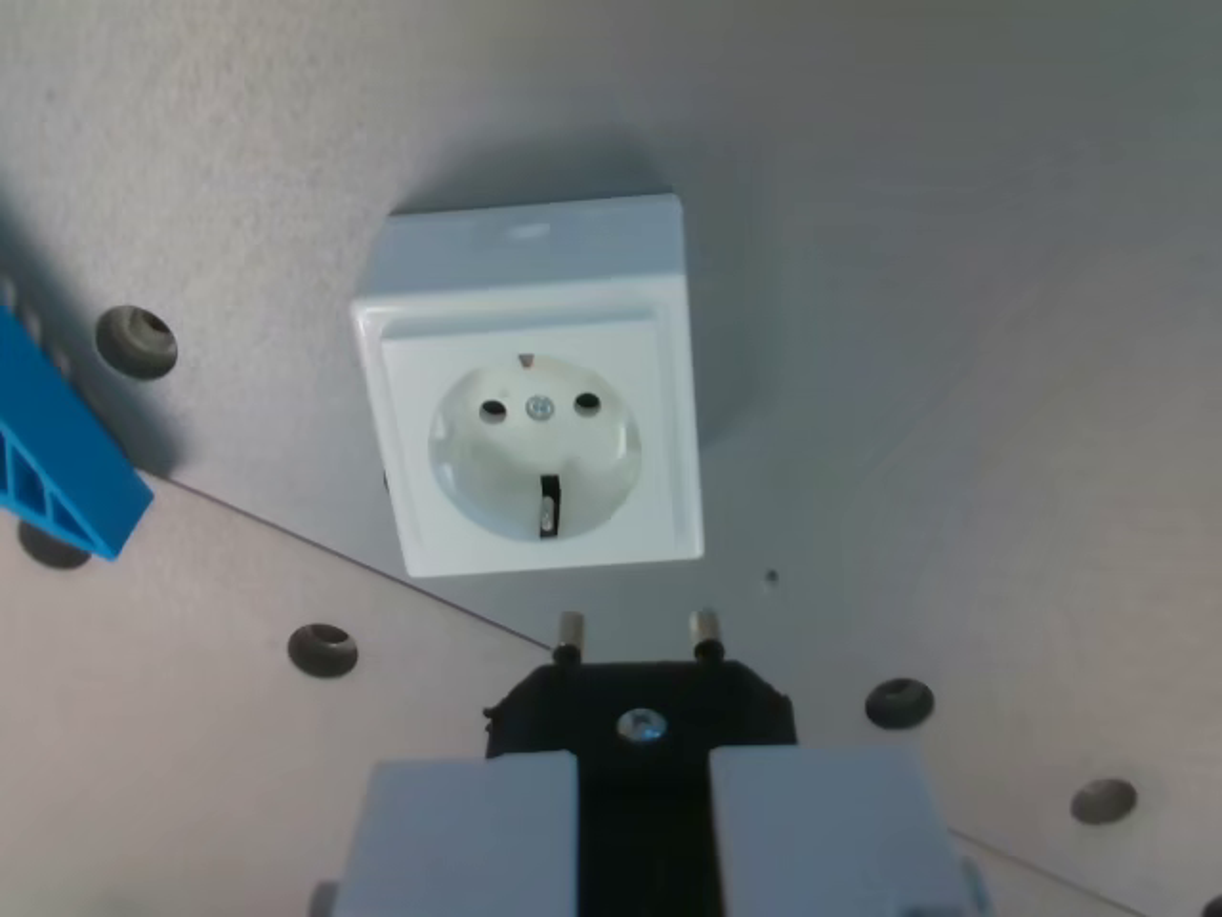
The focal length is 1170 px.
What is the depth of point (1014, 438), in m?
0.271
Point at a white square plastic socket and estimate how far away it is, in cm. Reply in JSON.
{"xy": [524, 335], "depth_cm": 20.8}
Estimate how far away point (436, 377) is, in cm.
21.2
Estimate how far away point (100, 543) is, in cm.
25.1
